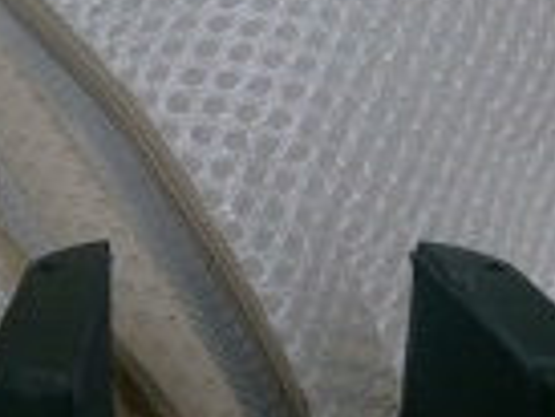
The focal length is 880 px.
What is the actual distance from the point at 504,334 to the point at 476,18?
0.232 feet

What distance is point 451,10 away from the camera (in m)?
0.14

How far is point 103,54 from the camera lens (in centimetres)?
11.4

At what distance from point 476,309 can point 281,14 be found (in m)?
0.06

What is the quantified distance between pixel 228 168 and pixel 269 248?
0.45 inches

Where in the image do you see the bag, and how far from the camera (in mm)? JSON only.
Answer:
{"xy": [455, 95], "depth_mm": 131}

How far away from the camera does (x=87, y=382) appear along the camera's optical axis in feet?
0.24

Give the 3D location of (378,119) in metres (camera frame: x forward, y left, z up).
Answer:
(0.122, -0.013, 0.012)

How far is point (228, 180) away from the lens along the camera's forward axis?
4.29 inches

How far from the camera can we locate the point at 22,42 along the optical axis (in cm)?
12.3

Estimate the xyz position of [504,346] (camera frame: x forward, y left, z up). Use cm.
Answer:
(7.8, -1.9, -1.2)

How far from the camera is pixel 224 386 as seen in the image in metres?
0.11

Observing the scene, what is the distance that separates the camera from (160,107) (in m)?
0.11

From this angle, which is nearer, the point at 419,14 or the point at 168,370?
the point at 168,370

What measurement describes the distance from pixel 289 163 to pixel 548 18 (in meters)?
0.06

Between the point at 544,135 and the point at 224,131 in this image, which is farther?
the point at 544,135

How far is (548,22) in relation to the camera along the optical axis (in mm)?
145
